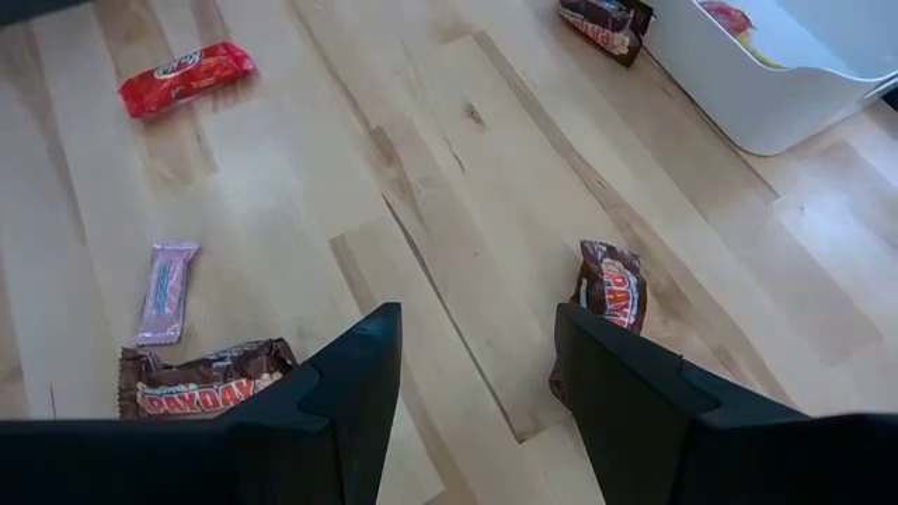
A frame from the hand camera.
If the image is read out row by row starting from the top, is the red candy @ (219, 63) reached before the pink-wrapped candy @ (160, 328)?
A: yes B: no
Answer:
A
If the photo were rotated 90 degrees clockwise, which would be further left: the red candy @ (219, 63) or the brown PayDay bar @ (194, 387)?
A: the brown PayDay bar B: the red candy
Answer:
A
